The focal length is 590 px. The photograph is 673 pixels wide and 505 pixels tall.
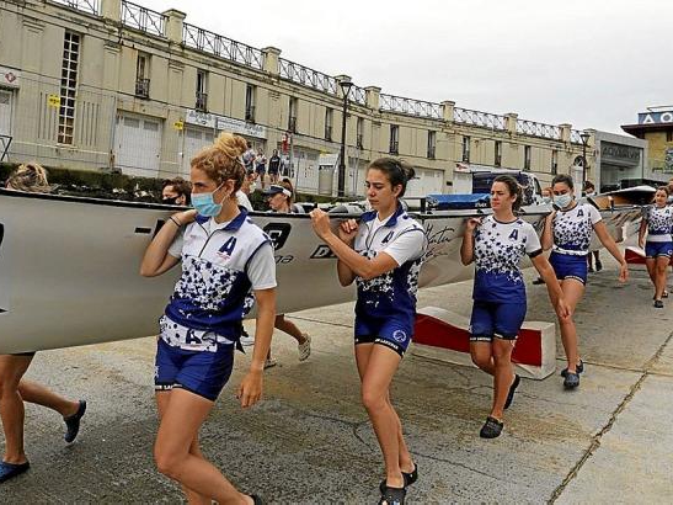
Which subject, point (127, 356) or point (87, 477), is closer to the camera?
point (87, 477)

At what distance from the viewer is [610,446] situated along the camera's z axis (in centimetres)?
381

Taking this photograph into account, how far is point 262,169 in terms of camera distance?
2347 cm

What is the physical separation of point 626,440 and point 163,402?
10.1 feet

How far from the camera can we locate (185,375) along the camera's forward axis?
243 cm

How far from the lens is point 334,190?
29.5 metres

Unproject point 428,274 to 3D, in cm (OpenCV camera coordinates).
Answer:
(84, 20, 538)

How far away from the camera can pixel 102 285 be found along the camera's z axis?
10.0 feet

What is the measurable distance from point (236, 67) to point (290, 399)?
3029cm

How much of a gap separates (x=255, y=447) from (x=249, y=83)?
3175 centimetres

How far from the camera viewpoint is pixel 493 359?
4046mm

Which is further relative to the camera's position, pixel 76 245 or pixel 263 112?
pixel 263 112

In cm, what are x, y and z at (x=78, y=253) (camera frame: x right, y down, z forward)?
(-123, 0, 287)

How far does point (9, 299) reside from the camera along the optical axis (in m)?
2.75

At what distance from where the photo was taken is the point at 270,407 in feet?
15.0

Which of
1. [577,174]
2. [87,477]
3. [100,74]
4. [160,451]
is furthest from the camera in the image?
[577,174]

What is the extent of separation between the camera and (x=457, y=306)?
907 cm

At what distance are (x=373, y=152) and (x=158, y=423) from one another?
39.8 m

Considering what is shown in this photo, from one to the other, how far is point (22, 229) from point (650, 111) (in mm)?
69253

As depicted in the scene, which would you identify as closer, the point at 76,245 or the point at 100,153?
the point at 76,245

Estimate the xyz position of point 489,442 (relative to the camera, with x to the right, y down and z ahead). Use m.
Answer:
(1.01, 1.25, 3.89)

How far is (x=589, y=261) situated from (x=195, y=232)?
1164 cm

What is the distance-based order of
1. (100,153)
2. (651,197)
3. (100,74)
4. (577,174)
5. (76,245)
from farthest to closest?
(577,174) > (100,74) > (100,153) > (651,197) > (76,245)
